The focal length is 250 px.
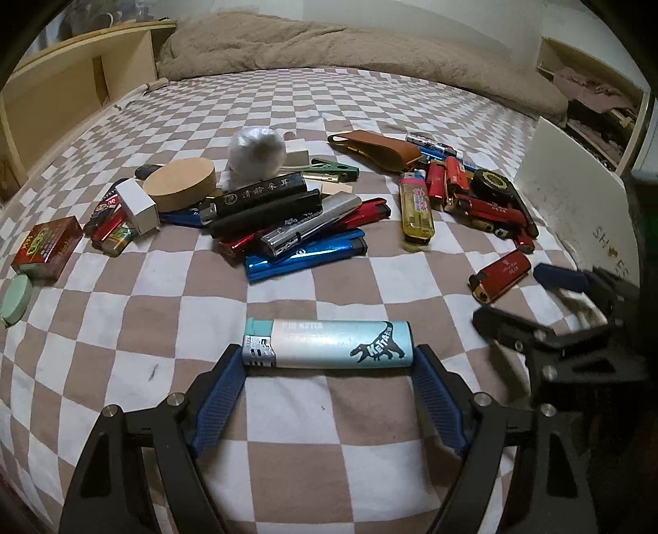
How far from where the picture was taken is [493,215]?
0.187m

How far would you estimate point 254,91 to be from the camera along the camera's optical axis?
1.420ft

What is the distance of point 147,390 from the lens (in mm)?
91

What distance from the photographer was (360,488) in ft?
0.256

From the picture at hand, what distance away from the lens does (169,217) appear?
16.6 centimetres

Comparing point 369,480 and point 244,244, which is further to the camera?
point 244,244

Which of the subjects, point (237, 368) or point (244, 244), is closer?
point (237, 368)

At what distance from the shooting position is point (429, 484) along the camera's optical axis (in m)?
0.078

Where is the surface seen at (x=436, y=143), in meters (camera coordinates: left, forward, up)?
(-0.147, 0.277, 0.184)

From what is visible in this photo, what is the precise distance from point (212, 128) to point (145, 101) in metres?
0.434

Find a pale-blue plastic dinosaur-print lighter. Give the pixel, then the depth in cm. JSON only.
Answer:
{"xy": [329, 343], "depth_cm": 11.0}

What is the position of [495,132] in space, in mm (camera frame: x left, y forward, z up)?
(-390, 411, 345)

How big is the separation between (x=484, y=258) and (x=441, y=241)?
0.039 metres

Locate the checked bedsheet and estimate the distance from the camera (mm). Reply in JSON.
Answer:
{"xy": [288, 452], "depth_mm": 87}

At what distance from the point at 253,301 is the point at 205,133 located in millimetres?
306

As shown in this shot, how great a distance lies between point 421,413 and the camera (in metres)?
0.101

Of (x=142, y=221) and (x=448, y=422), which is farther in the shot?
(x=142, y=221)

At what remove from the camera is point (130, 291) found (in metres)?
0.125

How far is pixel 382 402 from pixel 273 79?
2.471ft
